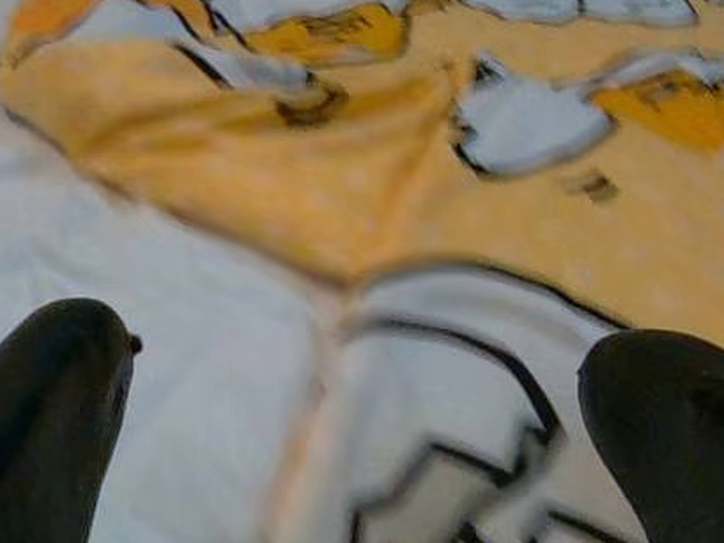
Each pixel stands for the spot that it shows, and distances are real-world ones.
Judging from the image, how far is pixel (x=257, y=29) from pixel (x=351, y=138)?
about 227 millimetres
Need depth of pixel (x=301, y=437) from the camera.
about 239 millimetres
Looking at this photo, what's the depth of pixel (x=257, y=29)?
about 532 millimetres
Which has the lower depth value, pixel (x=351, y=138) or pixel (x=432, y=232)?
pixel (x=432, y=232)
